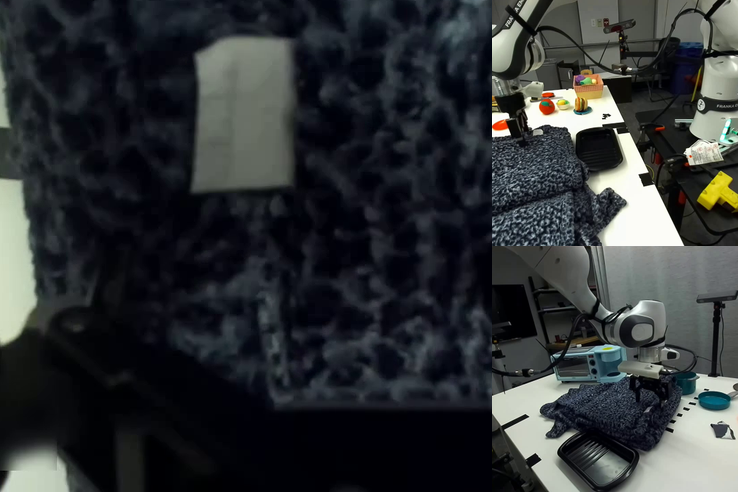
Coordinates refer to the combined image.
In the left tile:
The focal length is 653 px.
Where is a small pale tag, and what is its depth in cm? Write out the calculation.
Position in the image: (244, 114)
Opposite edges: (196, 114), (294, 116)
Apparent span = √((294 - 196)² + (116 - 114)²) = 98 px
True span ≈ 2.2 cm
Depth = focal length · true span / apparent span = 653 · 2.2 / 98 = 14.7 cm
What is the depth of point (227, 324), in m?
0.154
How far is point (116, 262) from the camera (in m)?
0.141
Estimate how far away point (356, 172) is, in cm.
14.6
